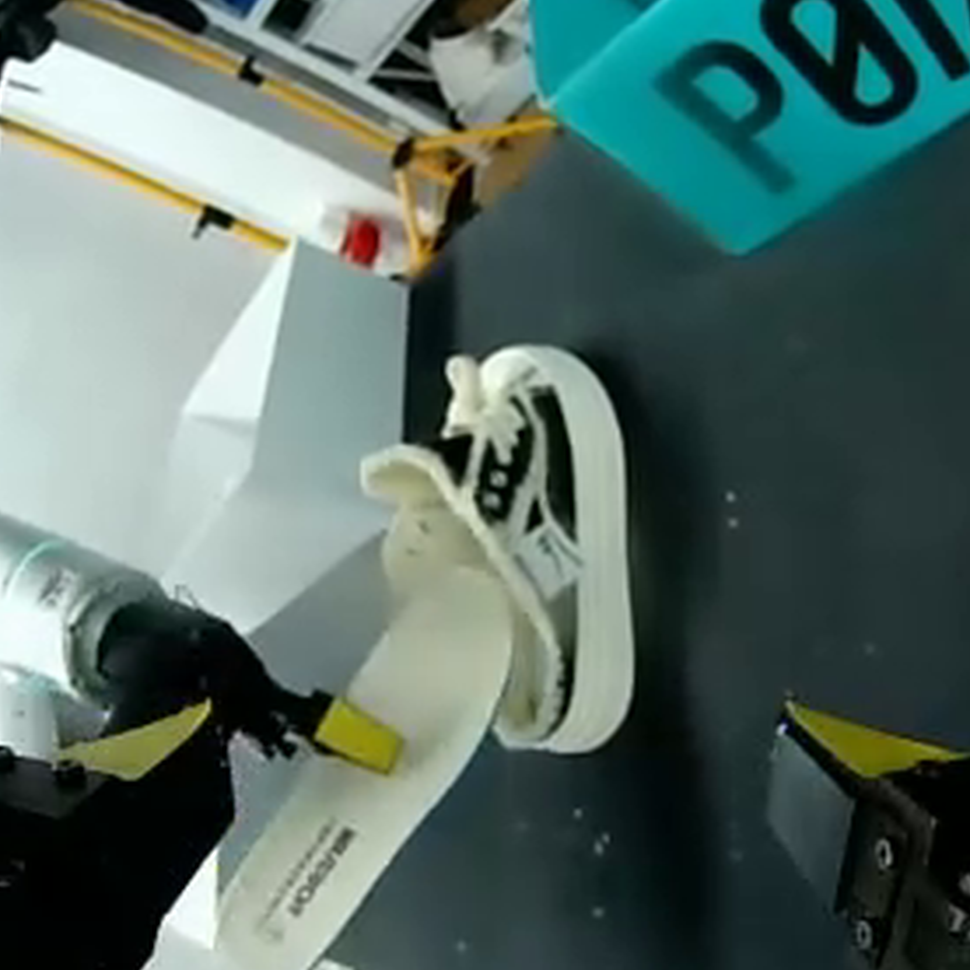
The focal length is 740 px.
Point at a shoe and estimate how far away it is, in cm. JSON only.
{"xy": [520, 488], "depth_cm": 39.5}
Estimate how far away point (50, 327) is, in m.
1.711
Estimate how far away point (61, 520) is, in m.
1.575
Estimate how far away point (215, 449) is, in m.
0.966
